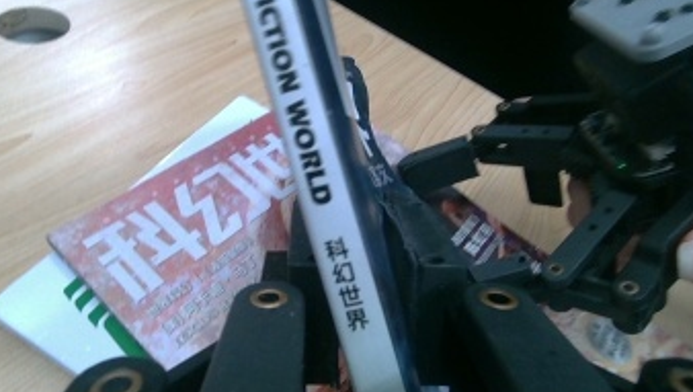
1. Camera-to-spot at [534, 286] range in mm?
170 millimeters
2. What's the spatial distance between the spot at [183, 276] and the spot at [534, 286] in mm?
142 millimeters
3. How much more remote from the camera is the spot at [101, 27] than the spot at [66, 366] in mm?
166 millimeters
4. How far are the spot at [577, 202] and the red-covered magazine at [175, 255] from each other in mm?
191 millimeters
